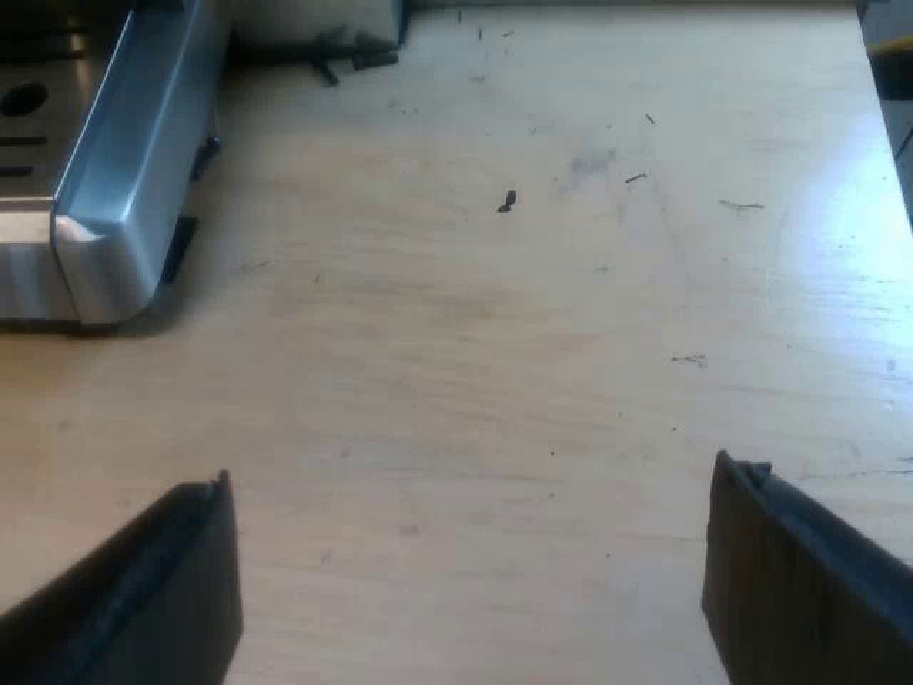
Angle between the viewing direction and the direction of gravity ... 34°
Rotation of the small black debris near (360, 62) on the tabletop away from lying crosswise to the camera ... 7°
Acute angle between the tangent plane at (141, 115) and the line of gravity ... 79°
